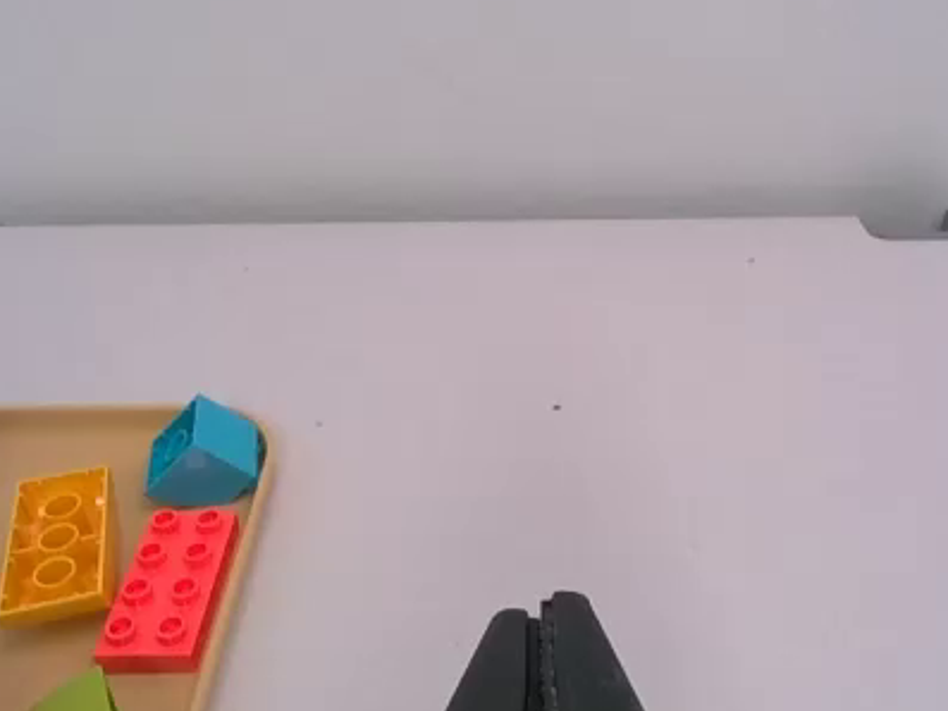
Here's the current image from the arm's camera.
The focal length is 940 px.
> If this photo were printed as a transparency, would the blue block at x=211, y=449 appear on the right or left when viewed face-up?
Left.
> Would you agree or disagree with calling it a mistake to say the small yellow plastic block at x=63, y=542 is right of the gripper from the camera's view?
Agree.
> If one person said the small yellow plastic block at x=63, y=542 is left of the blue block at x=211, y=449 and another said the blue block at x=211, y=449 is left of the small yellow plastic block at x=63, y=542, which claim would be right, the first claim or the second claim?
The first claim.
